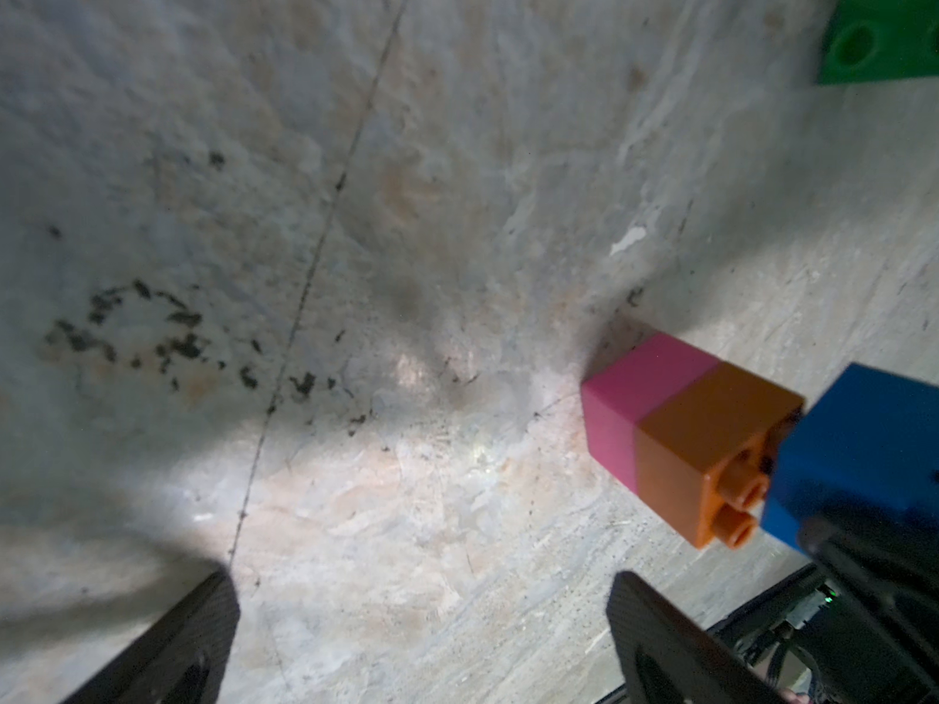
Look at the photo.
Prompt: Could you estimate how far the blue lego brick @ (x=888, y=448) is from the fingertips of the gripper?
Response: 4.2 in

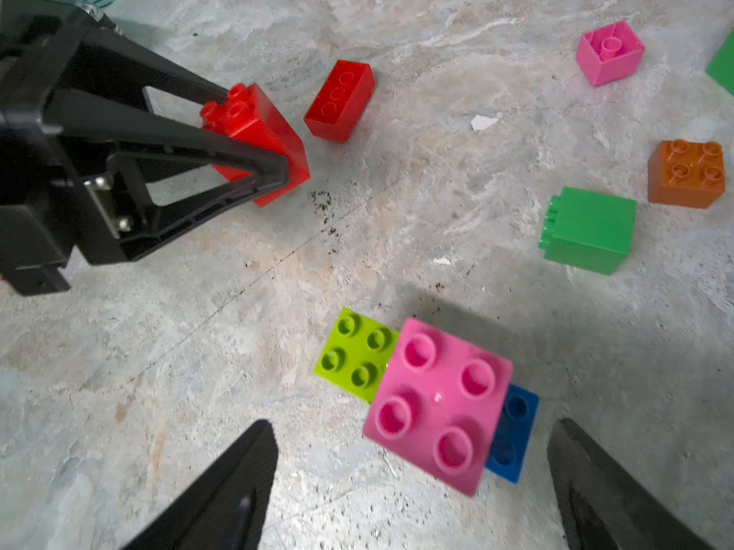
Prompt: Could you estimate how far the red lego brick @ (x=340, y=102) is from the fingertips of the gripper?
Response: 9.7 in

